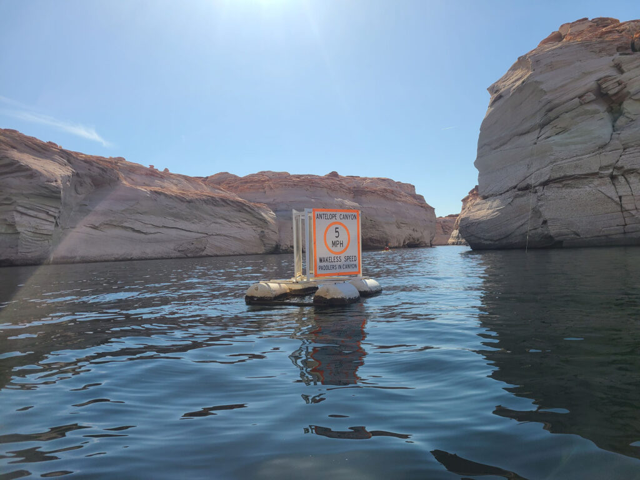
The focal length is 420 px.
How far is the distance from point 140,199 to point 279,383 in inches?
1568

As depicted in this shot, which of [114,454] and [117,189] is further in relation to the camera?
[117,189]

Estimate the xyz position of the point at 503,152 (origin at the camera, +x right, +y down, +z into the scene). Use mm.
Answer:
(14729, -7000, 34000)

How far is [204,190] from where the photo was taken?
54.6 metres

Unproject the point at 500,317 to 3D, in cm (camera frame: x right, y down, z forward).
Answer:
(325, 139, 760)

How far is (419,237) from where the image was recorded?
230ft

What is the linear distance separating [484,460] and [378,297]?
877cm

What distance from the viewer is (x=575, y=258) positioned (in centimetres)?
1942

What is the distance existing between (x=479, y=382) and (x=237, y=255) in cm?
4387

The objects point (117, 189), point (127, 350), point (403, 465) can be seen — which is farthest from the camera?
point (117, 189)

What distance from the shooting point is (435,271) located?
727 inches

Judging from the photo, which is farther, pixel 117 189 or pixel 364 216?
pixel 364 216

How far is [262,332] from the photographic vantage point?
284 inches

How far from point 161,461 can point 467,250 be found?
4216 centimetres

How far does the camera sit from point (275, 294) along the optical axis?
36.4 feet

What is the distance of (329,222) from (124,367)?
24.2ft

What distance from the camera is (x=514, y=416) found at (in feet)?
11.2

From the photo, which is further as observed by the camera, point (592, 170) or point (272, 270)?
point (592, 170)

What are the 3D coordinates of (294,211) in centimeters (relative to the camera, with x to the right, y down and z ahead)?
(-75, -82, 1217)

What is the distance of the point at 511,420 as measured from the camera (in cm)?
333

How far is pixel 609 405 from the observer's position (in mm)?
3486

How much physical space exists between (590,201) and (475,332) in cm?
2659

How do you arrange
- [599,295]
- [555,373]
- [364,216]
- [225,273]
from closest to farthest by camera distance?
[555,373], [599,295], [225,273], [364,216]
